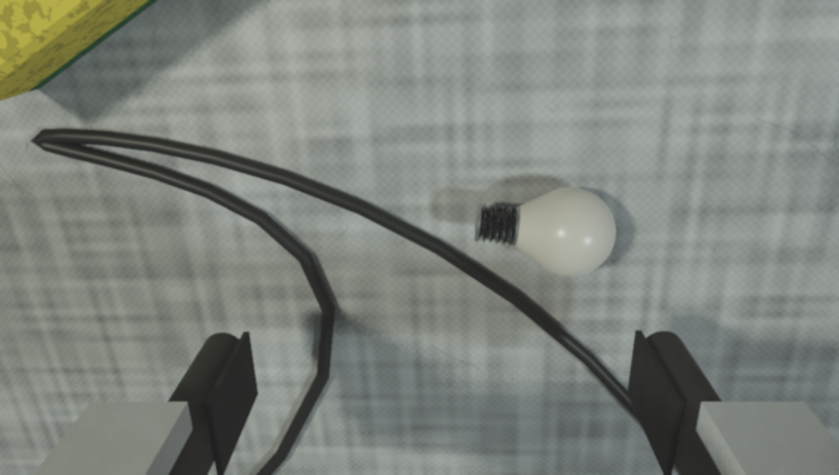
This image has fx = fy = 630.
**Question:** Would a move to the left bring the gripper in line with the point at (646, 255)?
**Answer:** no

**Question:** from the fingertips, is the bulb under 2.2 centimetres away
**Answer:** no

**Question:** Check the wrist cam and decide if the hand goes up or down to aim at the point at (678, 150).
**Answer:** up

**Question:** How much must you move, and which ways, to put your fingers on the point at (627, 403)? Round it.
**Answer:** 7 centimetres right, 3 centimetres down and 3 centimetres forward

